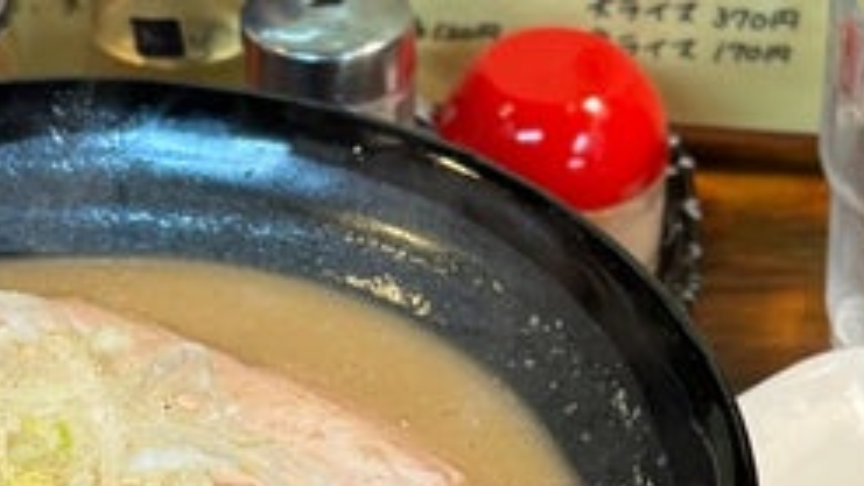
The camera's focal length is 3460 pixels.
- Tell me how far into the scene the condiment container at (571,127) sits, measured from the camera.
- 76 centimetres
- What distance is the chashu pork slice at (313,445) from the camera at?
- 63 centimetres
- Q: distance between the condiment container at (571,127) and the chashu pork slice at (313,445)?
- 16 centimetres
